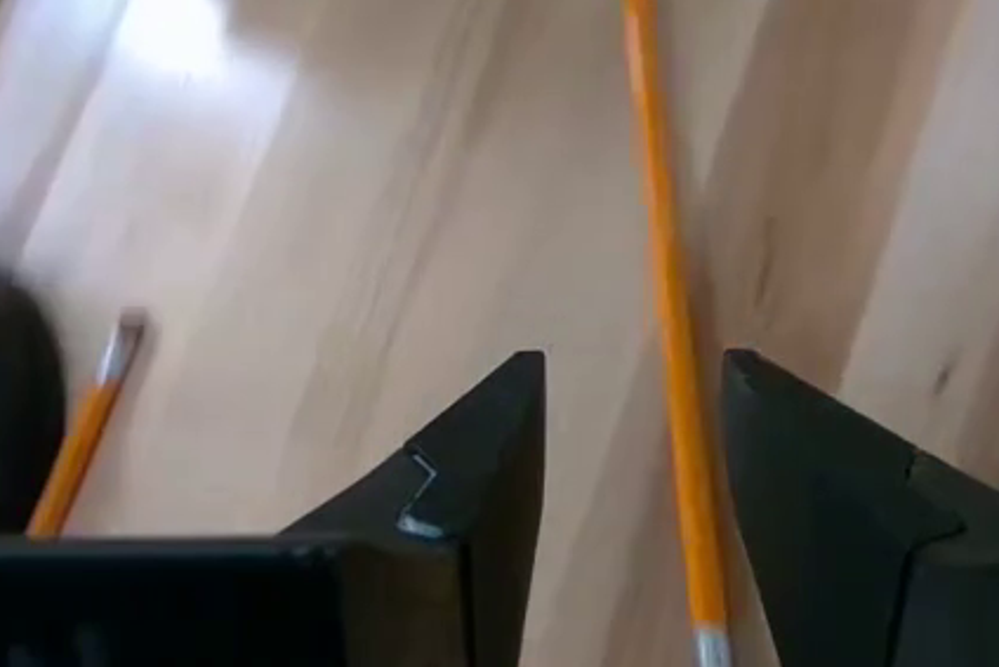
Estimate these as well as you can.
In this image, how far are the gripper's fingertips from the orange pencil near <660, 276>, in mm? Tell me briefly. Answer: From the fingertips, the distance to the orange pencil near <660, 276> comes to 75mm.
